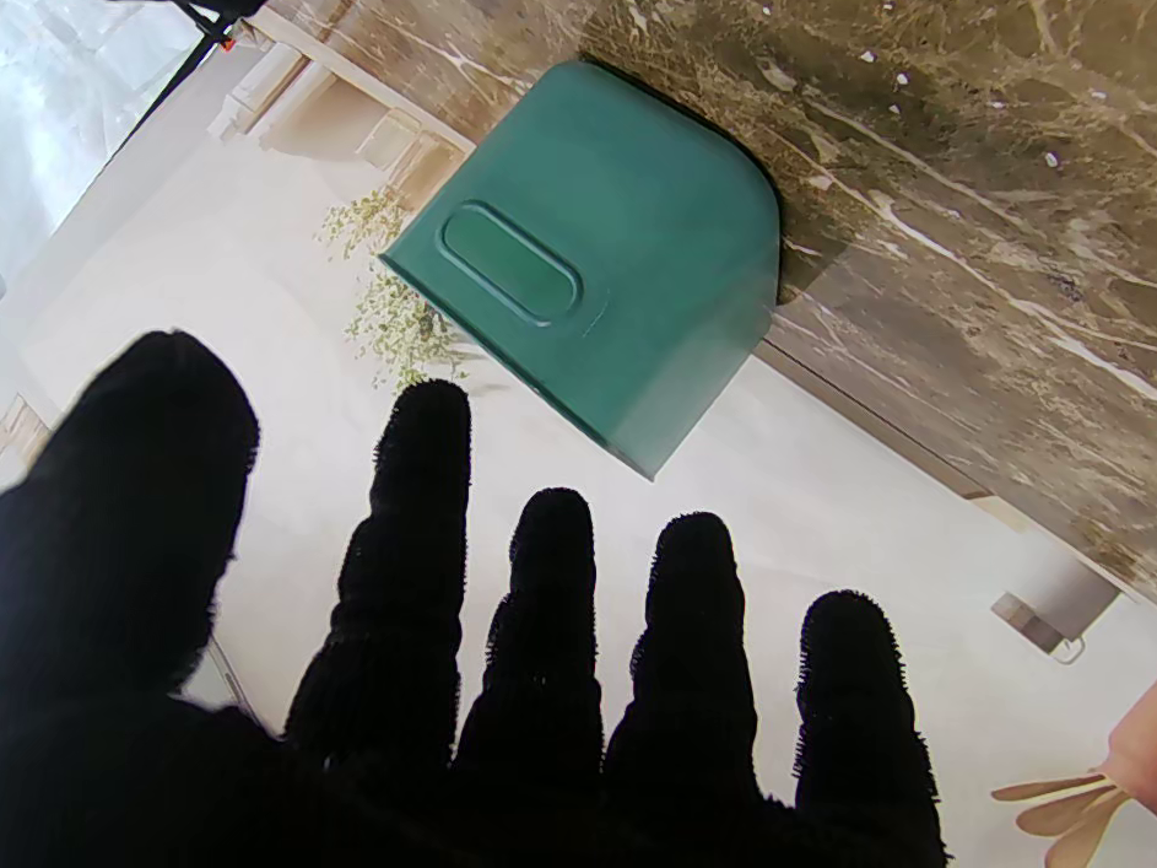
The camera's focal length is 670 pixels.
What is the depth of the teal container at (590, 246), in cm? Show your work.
True span: about 14.2 cm
Edges: (513, 371), (714, 133)
Apparent span = sqrt((714 - 513)^2 + (371 - 133)^2) = 312 px
Depth = focal length * true span / apparent span = 670 * 14.2 / 312 = 30.5 cm
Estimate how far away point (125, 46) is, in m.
1.71
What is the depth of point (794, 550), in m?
0.59
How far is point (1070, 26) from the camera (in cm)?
15.1
